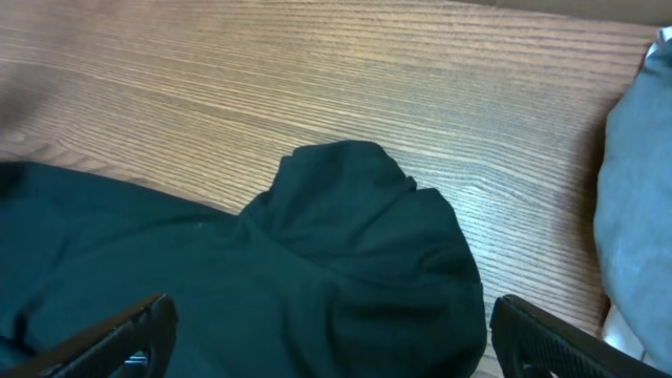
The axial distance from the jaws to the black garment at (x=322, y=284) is 15.0 cm.
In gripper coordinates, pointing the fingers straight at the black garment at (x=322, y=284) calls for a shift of 0.9 cm left and 11.7 cm down.
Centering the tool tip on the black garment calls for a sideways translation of 0.9 cm left.
